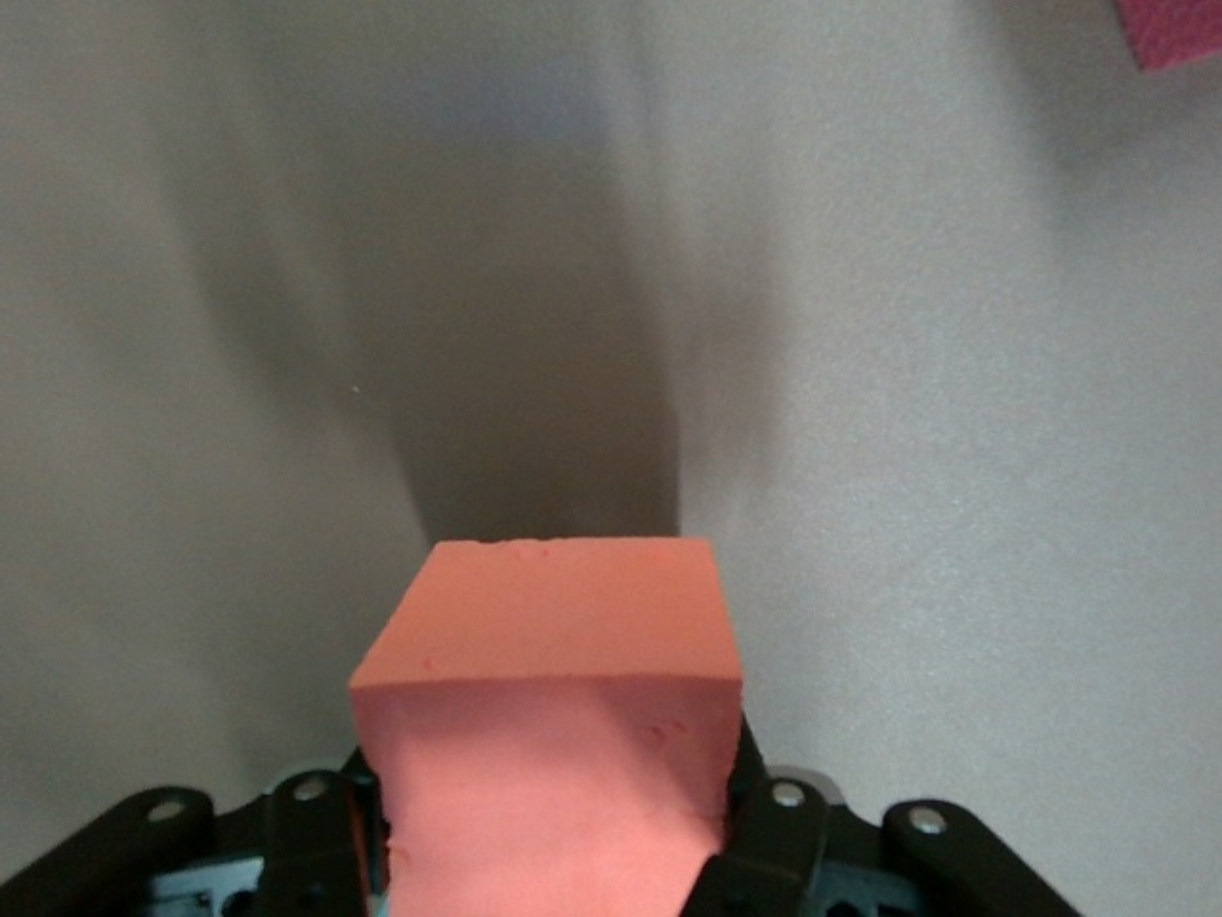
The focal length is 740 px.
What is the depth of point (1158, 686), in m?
0.19
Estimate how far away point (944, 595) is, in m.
0.19
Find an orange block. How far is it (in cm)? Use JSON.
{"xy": [548, 686], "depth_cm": 10.9}
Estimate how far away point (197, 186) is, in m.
0.18
